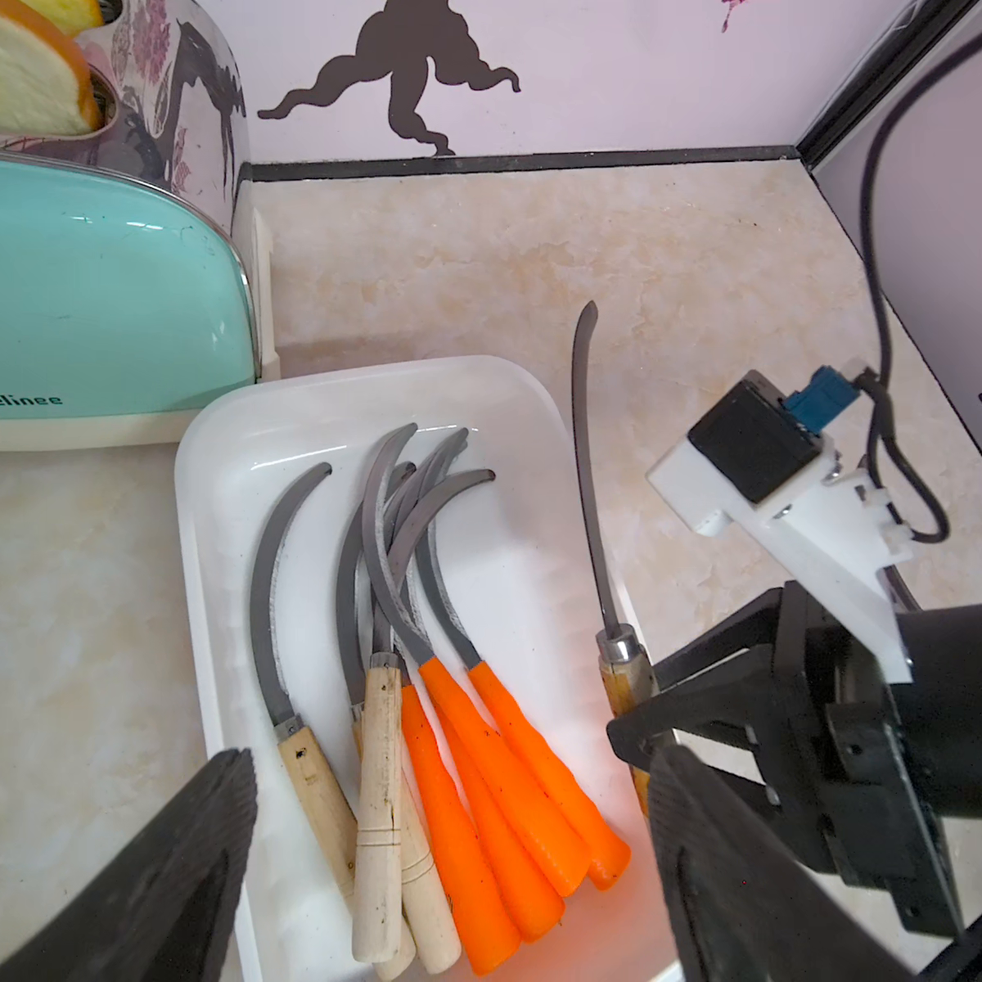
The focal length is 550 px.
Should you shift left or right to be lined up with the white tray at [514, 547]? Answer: Right.
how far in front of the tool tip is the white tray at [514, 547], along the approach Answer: 11.1 inches.
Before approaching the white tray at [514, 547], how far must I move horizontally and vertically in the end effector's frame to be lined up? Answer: 2.0 inches to the right / 5.8 inches down.
